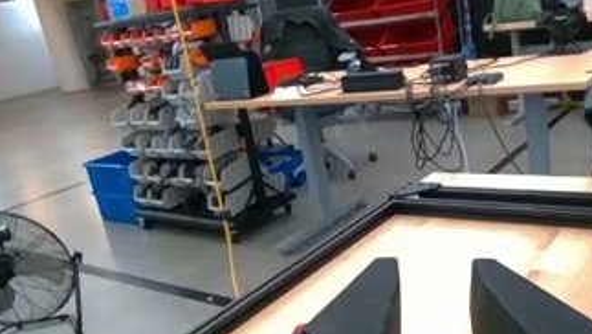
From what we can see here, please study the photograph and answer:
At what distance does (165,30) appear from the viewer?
128.82 inches

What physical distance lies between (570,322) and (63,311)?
9.860 ft

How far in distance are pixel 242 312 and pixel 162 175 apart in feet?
9.87

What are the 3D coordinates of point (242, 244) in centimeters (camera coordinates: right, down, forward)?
(-27.1, 41.8, 323.4)

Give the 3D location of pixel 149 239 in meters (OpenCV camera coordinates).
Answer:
(-0.840, 0.427, 3.621)

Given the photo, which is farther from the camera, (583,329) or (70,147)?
(70,147)

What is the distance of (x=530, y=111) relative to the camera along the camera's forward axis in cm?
243.0

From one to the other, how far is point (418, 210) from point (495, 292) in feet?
2.55

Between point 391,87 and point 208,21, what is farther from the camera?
point 208,21

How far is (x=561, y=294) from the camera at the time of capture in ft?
1.81

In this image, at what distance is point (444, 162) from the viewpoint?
10.671 ft

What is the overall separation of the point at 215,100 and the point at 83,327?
1.20 m

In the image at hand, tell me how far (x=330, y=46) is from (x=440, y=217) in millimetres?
2903

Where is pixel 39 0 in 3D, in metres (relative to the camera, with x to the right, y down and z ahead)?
(-2.215, -1.450, 5.620)

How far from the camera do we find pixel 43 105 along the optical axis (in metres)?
5.93

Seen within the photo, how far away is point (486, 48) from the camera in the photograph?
16.245ft

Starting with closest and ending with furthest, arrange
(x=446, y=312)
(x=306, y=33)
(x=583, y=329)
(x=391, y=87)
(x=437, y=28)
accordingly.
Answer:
(x=583, y=329), (x=446, y=312), (x=391, y=87), (x=306, y=33), (x=437, y=28)

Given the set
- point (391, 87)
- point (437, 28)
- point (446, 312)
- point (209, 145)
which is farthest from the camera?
point (437, 28)

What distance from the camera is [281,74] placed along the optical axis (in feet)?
10.05

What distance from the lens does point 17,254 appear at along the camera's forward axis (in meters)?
2.66

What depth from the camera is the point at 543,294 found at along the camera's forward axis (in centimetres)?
8.3

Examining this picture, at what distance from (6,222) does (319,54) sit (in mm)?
1888

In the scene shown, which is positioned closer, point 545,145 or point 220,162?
point 545,145
